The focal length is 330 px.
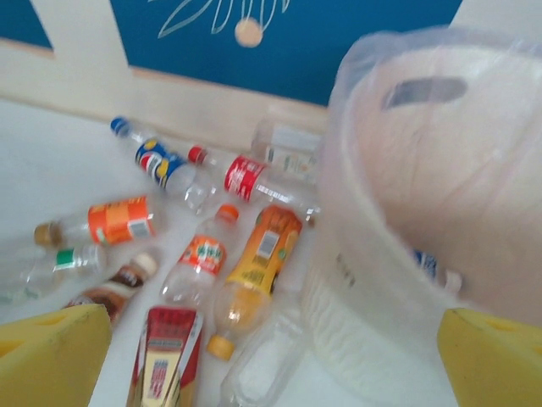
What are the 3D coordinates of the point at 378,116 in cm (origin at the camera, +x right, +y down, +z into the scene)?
(9.9, -7.9, 30.1)

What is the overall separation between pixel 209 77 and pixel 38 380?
47.9 cm

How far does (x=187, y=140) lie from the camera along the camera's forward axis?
1.973ft

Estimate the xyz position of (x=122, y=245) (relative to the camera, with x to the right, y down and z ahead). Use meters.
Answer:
(-0.209, 0.059, 0.471)

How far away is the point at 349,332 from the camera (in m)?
0.27

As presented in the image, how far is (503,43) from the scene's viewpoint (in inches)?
10.90

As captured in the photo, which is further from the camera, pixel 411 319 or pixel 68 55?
pixel 68 55

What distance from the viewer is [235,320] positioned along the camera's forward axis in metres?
0.38

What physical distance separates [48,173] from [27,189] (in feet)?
0.13

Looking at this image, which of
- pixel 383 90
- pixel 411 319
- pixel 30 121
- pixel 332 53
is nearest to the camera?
pixel 411 319

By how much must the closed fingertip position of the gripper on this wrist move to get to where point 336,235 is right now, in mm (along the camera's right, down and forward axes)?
(43, -13, 124)

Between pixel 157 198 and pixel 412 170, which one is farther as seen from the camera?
pixel 157 198

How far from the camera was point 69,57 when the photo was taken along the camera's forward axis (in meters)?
0.52

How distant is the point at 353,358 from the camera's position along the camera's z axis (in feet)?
0.95

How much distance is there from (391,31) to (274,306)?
352mm

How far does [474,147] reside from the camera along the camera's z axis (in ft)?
1.13

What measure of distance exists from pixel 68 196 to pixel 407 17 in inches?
20.70

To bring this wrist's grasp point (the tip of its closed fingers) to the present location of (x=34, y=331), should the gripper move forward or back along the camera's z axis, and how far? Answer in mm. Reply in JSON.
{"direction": "back", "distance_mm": 20}

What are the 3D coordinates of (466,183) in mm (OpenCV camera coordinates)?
(224, -23, 376)

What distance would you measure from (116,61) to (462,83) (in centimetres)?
47.1

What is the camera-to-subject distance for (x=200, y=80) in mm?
498

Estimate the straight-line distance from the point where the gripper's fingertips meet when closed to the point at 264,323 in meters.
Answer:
0.31

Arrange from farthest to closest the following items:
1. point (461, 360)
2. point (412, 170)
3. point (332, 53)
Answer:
point (332, 53) → point (412, 170) → point (461, 360)

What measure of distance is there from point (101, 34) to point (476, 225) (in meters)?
0.56

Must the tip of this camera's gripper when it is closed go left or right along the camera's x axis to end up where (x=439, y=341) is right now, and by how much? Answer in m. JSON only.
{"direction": "right", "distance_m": 0.047}

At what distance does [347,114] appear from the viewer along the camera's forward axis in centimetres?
21.5

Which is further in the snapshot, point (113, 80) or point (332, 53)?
point (113, 80)
